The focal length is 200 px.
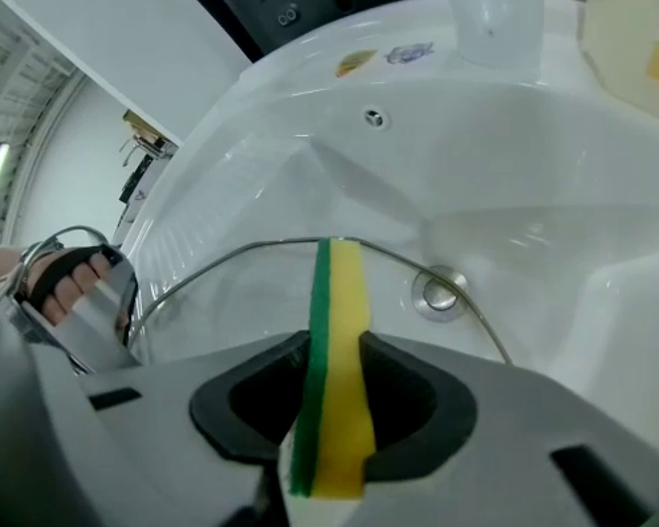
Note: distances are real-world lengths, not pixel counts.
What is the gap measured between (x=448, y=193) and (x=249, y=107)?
0.281 meters

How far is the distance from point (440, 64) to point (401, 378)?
0.176 m

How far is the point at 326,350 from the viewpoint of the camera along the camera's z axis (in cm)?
10.5

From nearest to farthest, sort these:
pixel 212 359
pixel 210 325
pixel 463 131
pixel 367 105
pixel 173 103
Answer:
pixel 212 359
pixel 463 131
pixel 367 105
pixel 210 325
pixel 173 103

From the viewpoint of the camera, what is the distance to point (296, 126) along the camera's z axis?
0.662 feet

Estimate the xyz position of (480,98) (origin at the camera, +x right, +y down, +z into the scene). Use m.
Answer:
(0.088, -0.092, 0.074)

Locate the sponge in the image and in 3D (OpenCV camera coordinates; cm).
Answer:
(334, 352), at (0.3, 4.8, 10.4)

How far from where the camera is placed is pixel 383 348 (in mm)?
90

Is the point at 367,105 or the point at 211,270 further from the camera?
the point at 211,270

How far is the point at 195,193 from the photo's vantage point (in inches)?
10.77

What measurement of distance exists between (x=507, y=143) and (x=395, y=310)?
0.178 m

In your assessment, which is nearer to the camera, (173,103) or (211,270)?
(211,270)

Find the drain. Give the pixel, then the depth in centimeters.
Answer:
[442,294], 19.0 centimeters

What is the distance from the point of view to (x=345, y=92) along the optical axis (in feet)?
0.415

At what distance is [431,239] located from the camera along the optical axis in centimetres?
19.6

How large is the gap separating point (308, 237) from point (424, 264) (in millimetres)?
138

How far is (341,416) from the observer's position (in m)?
0.088

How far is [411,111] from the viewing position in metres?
0.111

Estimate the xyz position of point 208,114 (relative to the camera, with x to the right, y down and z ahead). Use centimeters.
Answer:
(-23.0, -27.1, 27.6)
